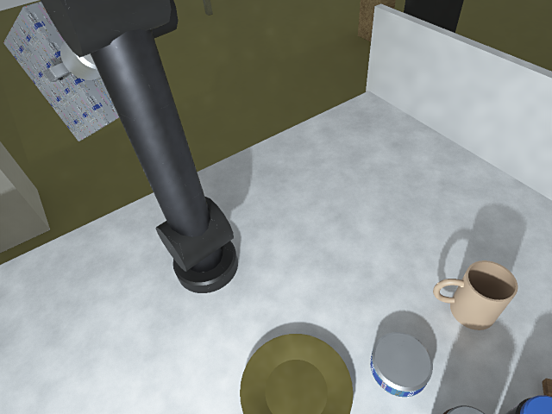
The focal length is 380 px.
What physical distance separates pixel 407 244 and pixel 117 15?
1.958 ft

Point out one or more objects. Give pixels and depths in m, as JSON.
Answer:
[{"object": "mug", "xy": [473, 303], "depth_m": 0.569}, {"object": "box", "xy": [72, 91], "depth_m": 0.710}]

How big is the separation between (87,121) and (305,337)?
1.873 feet

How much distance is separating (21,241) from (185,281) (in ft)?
4.276

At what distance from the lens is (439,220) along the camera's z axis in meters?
0.760

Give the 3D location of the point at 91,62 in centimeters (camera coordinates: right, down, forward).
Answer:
(-29.7, -23.3, 62.0)

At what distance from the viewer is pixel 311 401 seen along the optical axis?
555 mm

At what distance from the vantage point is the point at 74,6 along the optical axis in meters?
0.330

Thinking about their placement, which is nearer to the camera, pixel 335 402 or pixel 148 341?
pixel 335 402

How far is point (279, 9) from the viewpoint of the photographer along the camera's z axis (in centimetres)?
305.3

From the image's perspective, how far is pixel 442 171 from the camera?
850 millimetres

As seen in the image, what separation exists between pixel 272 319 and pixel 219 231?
174 millimetres

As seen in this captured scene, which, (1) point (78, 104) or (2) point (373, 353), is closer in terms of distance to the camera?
(2) point (373, 353)

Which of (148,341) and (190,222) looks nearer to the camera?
(190,222)

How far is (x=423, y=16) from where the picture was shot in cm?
192.2

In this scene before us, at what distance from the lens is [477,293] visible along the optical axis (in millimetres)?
551

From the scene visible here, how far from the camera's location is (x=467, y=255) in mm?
702

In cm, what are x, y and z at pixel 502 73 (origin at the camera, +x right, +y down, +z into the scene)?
(43.4, -25.5, 73.8)
